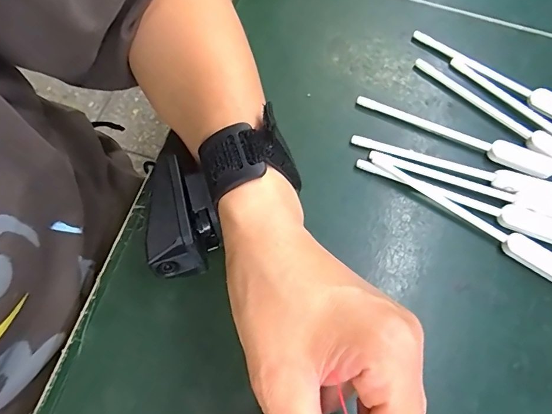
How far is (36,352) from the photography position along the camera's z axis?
305 mm

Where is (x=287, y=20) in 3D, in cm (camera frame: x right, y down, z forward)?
(0.9, -15.6, 34.1)

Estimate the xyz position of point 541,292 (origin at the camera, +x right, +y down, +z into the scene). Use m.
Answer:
(0.172, 0.055, 0.265)

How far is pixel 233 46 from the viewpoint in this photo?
256 millimetres

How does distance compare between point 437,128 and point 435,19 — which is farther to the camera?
point 435,19

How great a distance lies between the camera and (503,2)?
34.7cm

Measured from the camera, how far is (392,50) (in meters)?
0.332

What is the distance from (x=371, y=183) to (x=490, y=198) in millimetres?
81

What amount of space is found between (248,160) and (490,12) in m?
0.281

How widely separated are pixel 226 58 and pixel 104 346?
0.186 metres

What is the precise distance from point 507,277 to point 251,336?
0.193m

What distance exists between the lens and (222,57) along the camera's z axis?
241 millimetres

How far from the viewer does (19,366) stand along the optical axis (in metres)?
0.297

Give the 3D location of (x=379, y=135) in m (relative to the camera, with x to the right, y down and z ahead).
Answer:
(0.077, -0.052, 0.301)

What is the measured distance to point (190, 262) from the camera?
0.219m

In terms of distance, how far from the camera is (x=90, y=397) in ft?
0.787

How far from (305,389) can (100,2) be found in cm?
21.5

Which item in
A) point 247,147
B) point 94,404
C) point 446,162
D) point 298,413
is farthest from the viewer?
point 446,162

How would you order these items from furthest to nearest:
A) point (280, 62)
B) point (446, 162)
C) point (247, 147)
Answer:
point (280, 62) → point (446, 162) → point (247, 147)

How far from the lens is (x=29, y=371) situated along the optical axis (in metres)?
0.306

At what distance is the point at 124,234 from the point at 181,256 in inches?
3.09

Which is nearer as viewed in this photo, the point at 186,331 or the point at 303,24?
the point at 186,331
